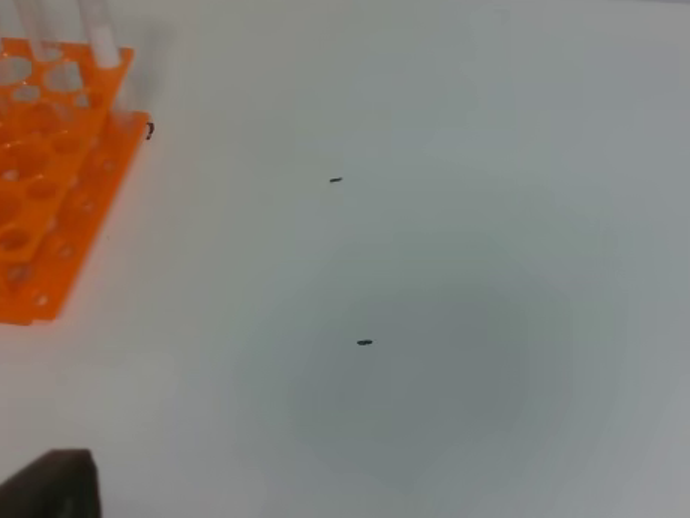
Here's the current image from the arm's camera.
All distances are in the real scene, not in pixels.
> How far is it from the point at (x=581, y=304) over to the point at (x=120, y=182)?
Around 28 centimetres
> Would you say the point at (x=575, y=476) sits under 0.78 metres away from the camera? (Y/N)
Y
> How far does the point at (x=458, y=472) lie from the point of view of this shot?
Around 43 centimetres
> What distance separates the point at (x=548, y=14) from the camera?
Around 70 centimetres
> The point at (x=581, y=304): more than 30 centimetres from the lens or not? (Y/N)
Y
